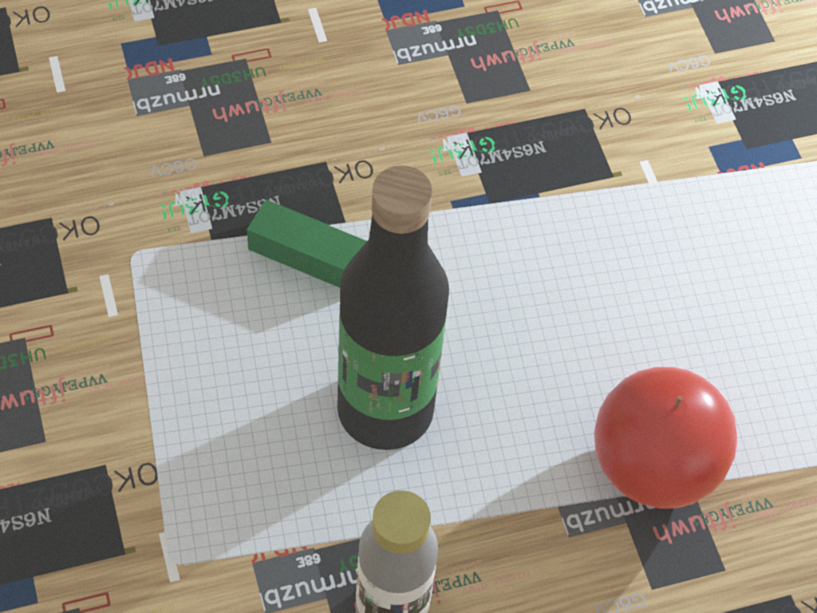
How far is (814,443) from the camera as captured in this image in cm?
106.2

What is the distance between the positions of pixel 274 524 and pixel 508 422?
0.517 feet

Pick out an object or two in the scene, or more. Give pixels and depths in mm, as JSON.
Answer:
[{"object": "bottle", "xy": [392, 318], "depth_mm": 921}]

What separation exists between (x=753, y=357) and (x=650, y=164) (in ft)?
0.522

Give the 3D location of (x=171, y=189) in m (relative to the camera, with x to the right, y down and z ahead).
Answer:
(-0.156, -0.077, 1.139)

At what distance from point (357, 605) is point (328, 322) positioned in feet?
0.654

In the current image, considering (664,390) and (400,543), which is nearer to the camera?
(400,543)

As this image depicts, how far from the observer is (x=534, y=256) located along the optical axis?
1.125m

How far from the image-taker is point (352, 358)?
38.19 inches

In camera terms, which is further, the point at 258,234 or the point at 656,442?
the point at 258,234

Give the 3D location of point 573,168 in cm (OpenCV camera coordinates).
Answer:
(11.1, -9.3, 116.3)

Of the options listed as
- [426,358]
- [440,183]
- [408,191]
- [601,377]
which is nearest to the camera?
[408,191]

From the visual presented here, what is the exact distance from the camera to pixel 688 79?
1208 millimetres

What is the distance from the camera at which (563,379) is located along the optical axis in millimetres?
1078

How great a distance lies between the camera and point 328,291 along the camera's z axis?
1103 millimetres

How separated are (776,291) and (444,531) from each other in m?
0.279

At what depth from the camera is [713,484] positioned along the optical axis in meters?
0.995

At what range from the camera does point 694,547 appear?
1022 millimetres
